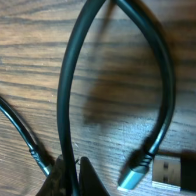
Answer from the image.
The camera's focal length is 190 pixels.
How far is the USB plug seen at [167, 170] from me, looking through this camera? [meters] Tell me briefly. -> Looking through the camera, the USB plug seen at [167, 170] is about 0.102 m away.
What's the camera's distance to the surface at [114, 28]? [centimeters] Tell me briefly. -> The camera sees the surface at [114, 28] at a depth of 7.3 cm.
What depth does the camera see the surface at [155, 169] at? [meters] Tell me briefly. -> The range from the camera to the surface at [155, 169] is 0.104 m.
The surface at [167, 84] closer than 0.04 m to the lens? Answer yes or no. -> No
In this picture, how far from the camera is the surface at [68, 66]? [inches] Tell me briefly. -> The z-distance from the camera to the surface at [68, 66] is 2.9 in.
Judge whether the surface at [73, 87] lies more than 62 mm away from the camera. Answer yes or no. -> Yes
